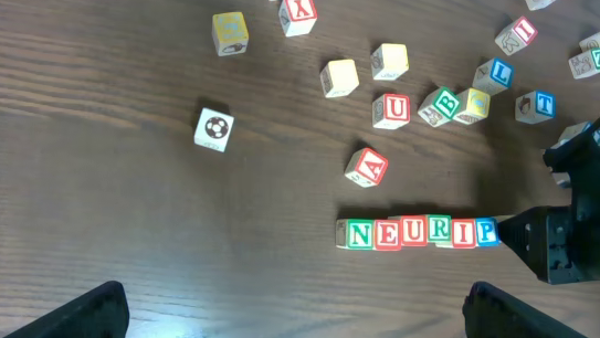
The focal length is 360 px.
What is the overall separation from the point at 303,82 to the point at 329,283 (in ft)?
0.716

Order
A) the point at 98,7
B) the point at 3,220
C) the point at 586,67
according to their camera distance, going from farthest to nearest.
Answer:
the point at 586,67 > the point at 98,7 > the point at 3,220

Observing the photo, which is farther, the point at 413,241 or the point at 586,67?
the point at 586,67

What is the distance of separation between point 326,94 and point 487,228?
0.231m

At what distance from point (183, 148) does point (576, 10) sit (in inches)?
23.27

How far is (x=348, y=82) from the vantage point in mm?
380

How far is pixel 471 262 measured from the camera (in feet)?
1.377

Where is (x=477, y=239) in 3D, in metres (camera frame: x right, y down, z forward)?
(0.194, 0.077, 0.391)

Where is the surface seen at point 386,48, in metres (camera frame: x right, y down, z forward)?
(0.095, -0.133, 0.400)

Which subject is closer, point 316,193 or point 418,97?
point 316,193

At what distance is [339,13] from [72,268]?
1.268 ft

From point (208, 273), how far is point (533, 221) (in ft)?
1.029

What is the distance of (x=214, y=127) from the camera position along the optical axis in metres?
0.336

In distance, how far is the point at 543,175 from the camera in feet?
1.537

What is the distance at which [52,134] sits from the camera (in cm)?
32.4

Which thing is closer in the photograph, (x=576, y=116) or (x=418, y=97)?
(x=418, y=97)

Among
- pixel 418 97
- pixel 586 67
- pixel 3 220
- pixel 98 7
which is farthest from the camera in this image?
pixel 586 67

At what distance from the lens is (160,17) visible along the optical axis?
0.368m

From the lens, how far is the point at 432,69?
44.9cm

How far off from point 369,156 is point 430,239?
108mm

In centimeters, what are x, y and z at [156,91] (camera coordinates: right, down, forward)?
(-14.3, -7.7, 35.5)

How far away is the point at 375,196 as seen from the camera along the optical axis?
15.76 inches

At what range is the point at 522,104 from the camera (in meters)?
0.464
